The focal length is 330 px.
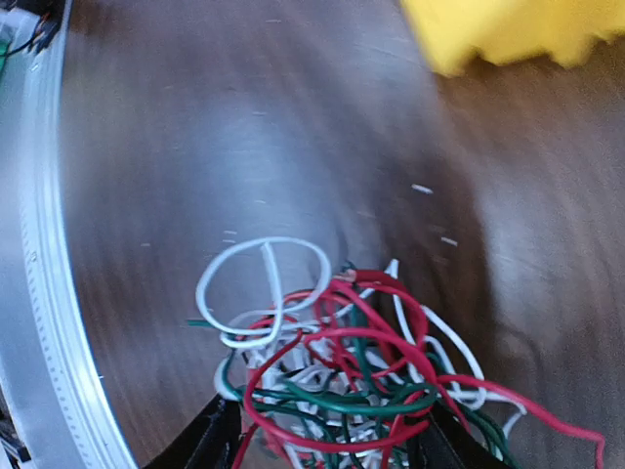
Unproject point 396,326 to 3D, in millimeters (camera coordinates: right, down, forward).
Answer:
(31, 36, 122)

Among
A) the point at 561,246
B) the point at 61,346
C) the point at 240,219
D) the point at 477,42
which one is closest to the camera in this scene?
the point at 477,42

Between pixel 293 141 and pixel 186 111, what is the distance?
0.076 meters

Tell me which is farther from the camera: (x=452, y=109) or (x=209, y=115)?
(x=209, y=115)

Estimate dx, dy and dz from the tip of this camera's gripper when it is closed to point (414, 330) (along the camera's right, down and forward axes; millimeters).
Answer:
(34, -18, 24)

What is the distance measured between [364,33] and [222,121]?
8.3 centimetres

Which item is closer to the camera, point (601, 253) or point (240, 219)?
point (601, 253)

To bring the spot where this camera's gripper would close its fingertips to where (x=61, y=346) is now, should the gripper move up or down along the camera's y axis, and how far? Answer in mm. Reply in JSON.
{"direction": "down", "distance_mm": 56}

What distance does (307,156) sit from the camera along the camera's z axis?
0.458 feet

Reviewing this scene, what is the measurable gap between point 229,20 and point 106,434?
13.26 inches

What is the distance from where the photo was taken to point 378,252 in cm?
12.7

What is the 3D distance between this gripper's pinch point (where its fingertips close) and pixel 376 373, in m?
0.026

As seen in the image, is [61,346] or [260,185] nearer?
[260,185]

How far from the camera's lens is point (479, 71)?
0.362 feet

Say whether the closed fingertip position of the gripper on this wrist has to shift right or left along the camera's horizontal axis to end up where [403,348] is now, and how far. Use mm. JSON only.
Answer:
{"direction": "right", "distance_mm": 26}

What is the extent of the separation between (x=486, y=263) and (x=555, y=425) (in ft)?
0.250

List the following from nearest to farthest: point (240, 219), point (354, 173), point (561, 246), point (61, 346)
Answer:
point (561, 246), point (354, 173), point (240, 219), point (61, 346)

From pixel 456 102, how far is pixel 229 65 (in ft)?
0.383

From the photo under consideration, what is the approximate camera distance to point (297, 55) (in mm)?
142

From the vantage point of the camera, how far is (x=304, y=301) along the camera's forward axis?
0.131 metres

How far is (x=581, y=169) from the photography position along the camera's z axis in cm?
9.5

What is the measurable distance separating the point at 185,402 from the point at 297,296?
0.356 ft

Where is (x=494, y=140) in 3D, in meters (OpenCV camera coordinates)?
(0.066, -0.035, 0.109)

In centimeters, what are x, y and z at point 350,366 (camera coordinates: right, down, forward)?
(1.2, 5.0, 11.7)

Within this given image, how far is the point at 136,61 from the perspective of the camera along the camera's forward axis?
196 mm

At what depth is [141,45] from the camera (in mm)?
195

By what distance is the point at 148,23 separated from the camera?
0.194 meters
